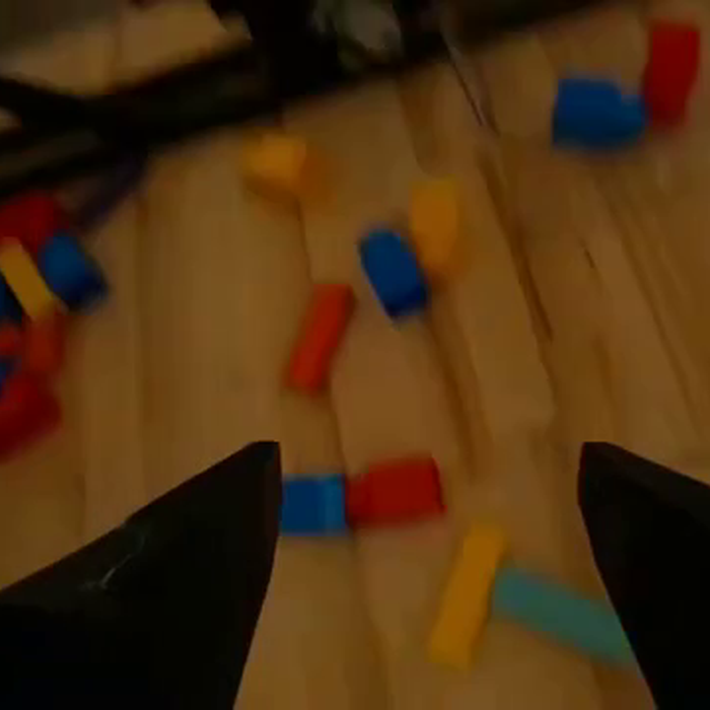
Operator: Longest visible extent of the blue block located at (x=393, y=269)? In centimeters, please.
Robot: 5.8 centimetres
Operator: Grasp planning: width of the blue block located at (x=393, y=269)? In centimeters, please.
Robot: 3.1 centimetres
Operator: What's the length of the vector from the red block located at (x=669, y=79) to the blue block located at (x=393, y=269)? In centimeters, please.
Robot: 21.3 centimetres
